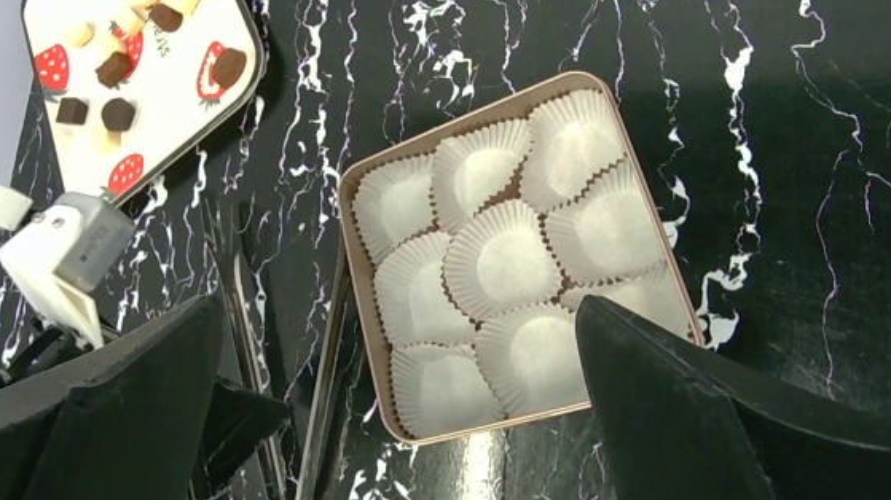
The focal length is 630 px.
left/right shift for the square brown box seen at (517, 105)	3 inches right
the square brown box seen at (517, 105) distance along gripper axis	9 inches
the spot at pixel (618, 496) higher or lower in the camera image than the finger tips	lower
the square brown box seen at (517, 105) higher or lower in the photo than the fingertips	higher
